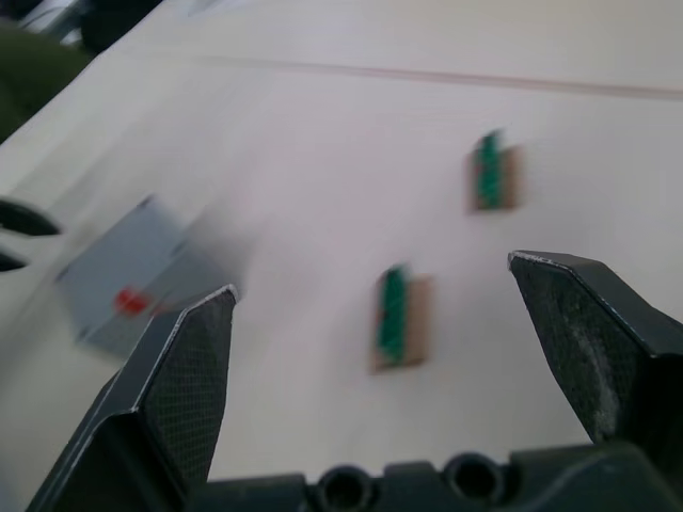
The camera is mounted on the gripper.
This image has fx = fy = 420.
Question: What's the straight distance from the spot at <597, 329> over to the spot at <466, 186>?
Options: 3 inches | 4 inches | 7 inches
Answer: 7 inches

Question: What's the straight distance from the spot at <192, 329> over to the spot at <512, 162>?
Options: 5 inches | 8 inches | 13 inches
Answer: 8 inches

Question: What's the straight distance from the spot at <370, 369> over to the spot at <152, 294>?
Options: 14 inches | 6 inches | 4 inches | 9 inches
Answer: 4 inches

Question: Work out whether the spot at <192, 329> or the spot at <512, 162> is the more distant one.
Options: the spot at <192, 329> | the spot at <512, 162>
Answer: the spot at <512, 162>

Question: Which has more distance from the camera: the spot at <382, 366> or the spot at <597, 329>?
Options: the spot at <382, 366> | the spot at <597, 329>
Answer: the spot at <382, 366>

